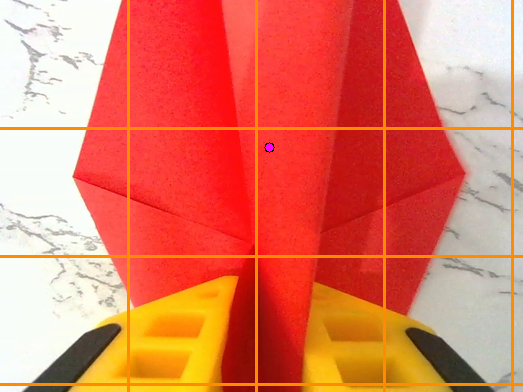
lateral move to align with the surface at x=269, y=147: 1 millimetre right
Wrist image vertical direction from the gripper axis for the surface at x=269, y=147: Up
